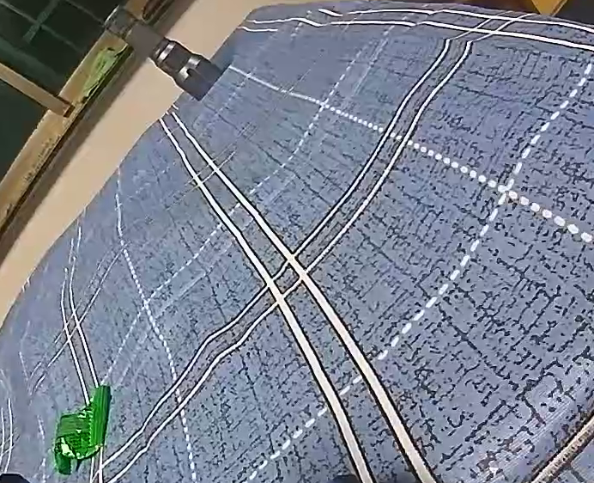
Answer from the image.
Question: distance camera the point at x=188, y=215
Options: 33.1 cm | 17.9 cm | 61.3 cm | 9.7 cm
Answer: 33.1 cm

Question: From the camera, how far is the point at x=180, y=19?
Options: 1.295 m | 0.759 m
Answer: 1.295 m

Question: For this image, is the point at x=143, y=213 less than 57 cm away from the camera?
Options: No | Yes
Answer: Yes

